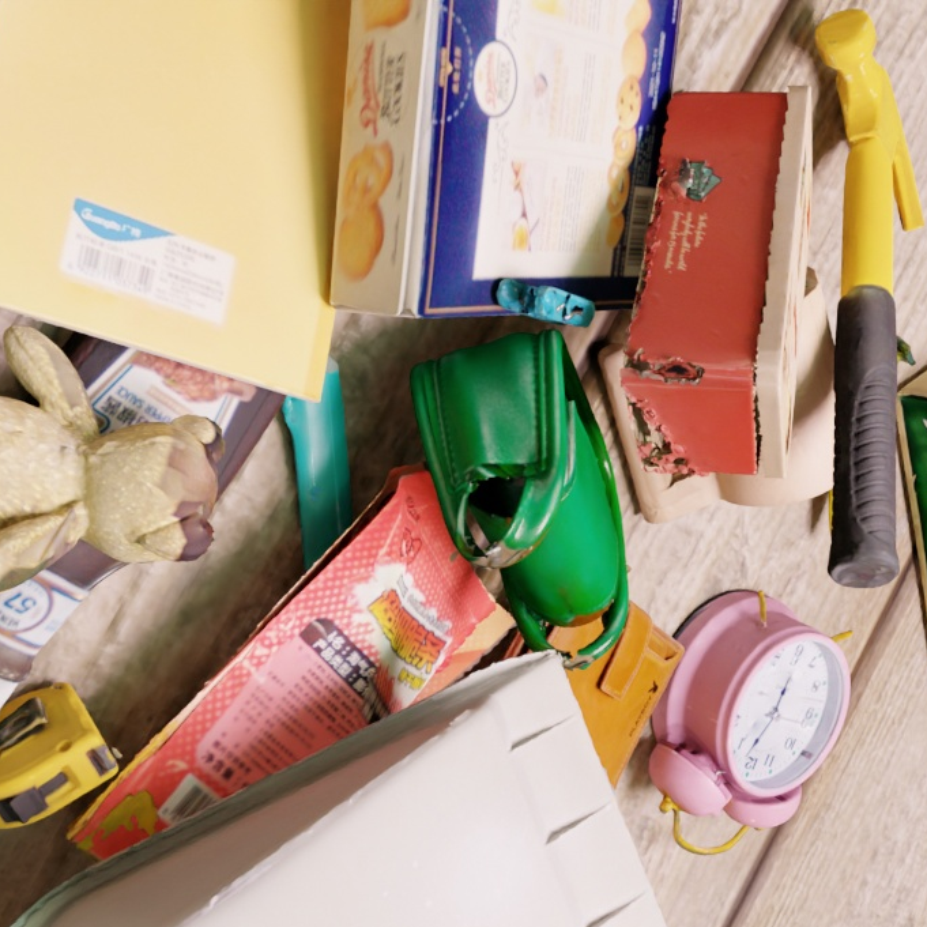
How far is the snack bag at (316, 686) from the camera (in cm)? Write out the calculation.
Edge pixels: (427, 473), (84, 853)
Physical size across the line of sight ≈ 22.2 cm
Size in pixels = √((427 − 84)² + (853 − 473)²) = 512 px
Focal length ≈ 1250 px
Depth = focal length × physical size ÷ size in pixels = 1250 × 22.2 ÷ 512 = 54.2 cm
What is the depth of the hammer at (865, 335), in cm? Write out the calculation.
Edge pixels: (865, 10), (880, 587)
Physical size across the line of sight ≈ 29.0 cm
Size in pixels = √((880 − 865)² + (587 − 10)²) = 577 px
Depth = focal length × physical size ÷ size in pixels = 1250 × 29.0 ÷ 577 = 62.8 cm
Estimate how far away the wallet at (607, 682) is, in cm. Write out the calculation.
Edge pixels: (551, 629), (617, 784)
Physical size across the line of sight ≈ 8.9 cm
Size in pixels = √((617 − 551)² + (784 − 629)²) = 168 px
Depth = focal length × physical size ÷ size in pixels = 1250 × 8.9 ÷ 168 = 66.2 cm
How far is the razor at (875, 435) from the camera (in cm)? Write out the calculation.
Edge pixels: (873, 310), (868, 559)
Physical size across the line of sight ≈ 15.2 cm
Size in pixels = √((873 − 868)² + (559 − 310)²) = 249 px
Depth = focal length × physical size ÷ size in pixels = 1250 × 15.2 ÷ 249 = 76.3 cm
